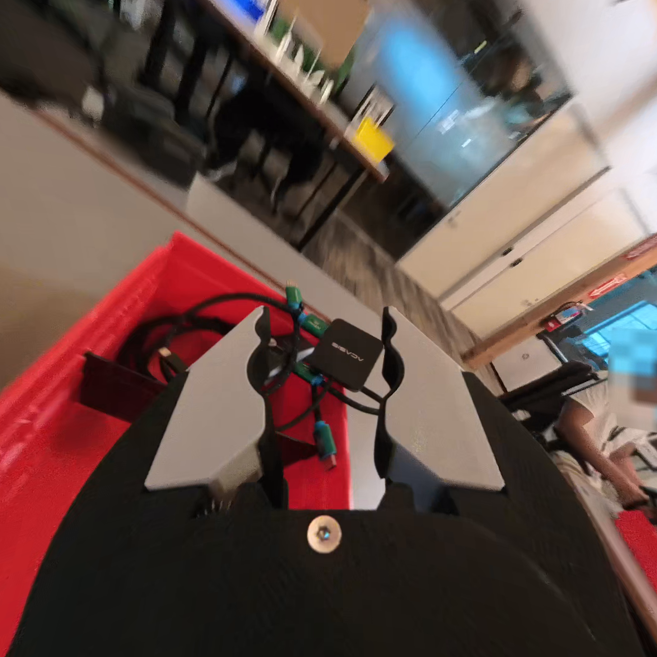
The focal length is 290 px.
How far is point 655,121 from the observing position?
119.28 inches

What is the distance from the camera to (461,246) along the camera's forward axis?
157.66 inches

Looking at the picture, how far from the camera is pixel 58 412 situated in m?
0.193

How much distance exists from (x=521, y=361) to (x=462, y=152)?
2.780 metres

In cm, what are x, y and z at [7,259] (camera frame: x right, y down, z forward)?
(-29.4, -6.3, 26.5)

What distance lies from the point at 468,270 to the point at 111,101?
4.483 m

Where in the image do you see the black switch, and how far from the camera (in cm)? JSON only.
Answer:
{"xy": [346, 352], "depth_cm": 29.0}

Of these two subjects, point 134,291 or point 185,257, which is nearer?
point 134,291

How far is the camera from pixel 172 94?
5.542 feet

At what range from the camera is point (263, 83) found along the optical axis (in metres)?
1.369

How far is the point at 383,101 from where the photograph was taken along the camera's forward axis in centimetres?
212.0

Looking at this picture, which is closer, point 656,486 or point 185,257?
point 185,257

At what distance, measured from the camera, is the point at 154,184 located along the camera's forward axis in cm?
47.3

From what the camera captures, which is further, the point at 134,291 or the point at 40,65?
the point at 40,65

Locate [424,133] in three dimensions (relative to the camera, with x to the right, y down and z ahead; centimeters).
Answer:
(108.3, -217.7, 328.7)

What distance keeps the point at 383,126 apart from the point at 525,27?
1432 millimetres

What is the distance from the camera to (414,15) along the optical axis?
9.034 ft

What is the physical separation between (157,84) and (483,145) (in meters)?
3.270
